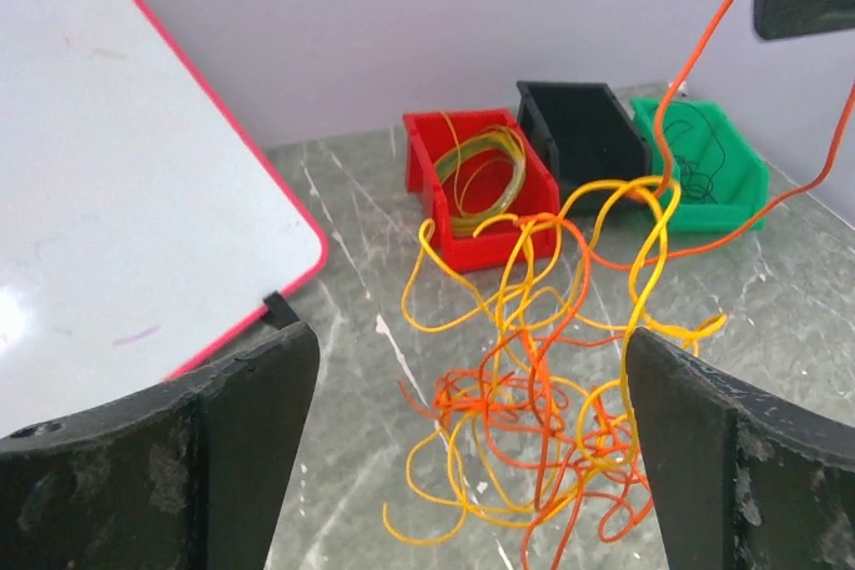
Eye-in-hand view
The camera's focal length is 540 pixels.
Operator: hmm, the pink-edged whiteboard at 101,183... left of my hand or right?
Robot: left
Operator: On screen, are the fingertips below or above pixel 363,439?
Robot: above
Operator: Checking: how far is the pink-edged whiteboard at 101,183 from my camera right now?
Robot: 373 millimeters
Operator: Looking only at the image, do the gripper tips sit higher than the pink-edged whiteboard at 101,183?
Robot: no
